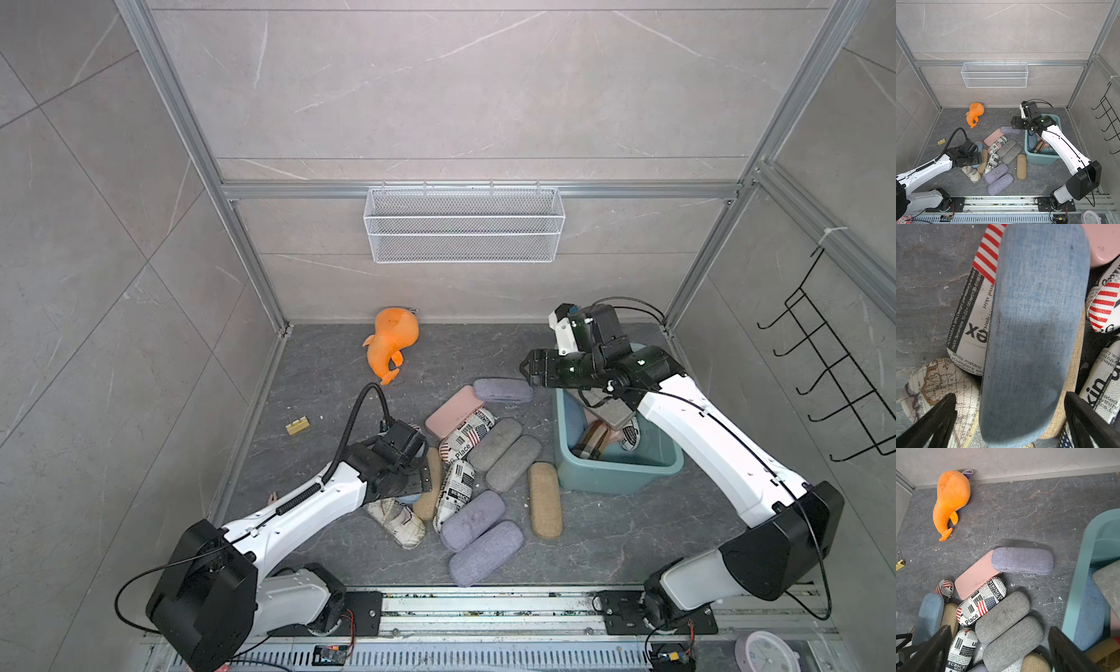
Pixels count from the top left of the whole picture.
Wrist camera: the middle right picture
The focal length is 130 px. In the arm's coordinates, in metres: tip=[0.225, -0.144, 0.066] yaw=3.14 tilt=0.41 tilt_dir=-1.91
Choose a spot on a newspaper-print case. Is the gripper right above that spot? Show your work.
Newspaper-print case: at (971, 321)
Going straight down, the gripper lands at: (1011, 402)
Offset right in the picture ≈ -0.031 m
Offset up in the picture ≈ 0.057 m
Picture right, in the arm's axes = (cos(yaw), sin(yaw)) = (cos(3.14), sin(3.14)) = (-1.000, 0.002)
Picture up, in the arm's axes = (-sin(yaw), cos(yaw)) = (-0.002, -1.000)
Move = offset right · picture right + offset up · picture up = -0.031 · (-1.000, 0.002) + 0.057 · (-0.002, -1.000) = (0.031, -0.057) m
Target = tip + move = (0.225, -0.144) + (0.031, -0.057) = (0.256, -0.201) m
Distance to move = √(0.031² + (-0.057)²) = 0.065 m
Lined up (within 0.02 m)? 0.065 ≥ 0.02, so no
